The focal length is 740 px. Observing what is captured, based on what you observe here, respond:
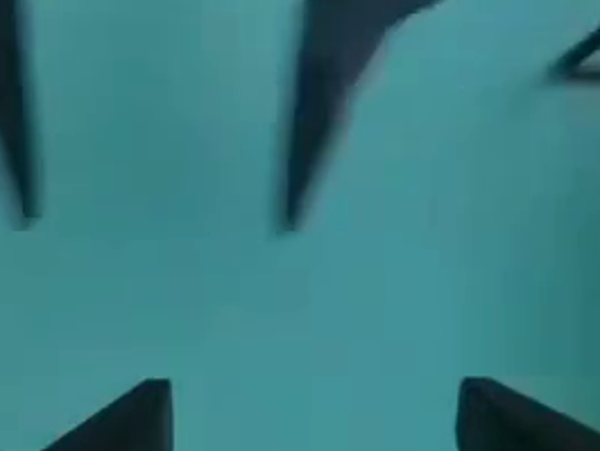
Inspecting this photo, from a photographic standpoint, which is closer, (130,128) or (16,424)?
(16,424)

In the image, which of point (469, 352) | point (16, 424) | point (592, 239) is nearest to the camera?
point (16, 424)

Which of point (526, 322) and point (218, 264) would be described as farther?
point (526, 322)

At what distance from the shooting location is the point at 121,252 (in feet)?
1.021

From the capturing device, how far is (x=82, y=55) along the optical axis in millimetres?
330

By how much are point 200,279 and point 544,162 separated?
0.182 meters

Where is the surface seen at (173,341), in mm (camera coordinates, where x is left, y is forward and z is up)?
(54, 307, -49)

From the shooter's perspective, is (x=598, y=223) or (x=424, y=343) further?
(x=598, y=223)

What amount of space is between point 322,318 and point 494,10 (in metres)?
0.187

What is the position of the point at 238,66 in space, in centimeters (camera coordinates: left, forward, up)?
(2.9, 34.8, 7.3)

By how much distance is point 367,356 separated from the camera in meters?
0.327

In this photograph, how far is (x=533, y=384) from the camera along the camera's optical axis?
343 mm

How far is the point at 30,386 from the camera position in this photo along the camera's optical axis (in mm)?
288

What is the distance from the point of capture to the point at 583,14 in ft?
1.327

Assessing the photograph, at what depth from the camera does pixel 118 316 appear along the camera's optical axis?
11.96 inches

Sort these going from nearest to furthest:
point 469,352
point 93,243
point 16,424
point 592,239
1. point 16,424
2. point 93,243
3. point 469,352
4. point 592,239

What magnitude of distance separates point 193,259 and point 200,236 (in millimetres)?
11

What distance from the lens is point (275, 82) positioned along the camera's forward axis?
35.0 centimetres

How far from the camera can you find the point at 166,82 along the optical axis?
336 millimetres

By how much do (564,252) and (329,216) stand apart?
0.119 m

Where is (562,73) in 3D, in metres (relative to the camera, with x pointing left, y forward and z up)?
(-0.133, 0.392, 0.077)

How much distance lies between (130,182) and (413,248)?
133 millimetres
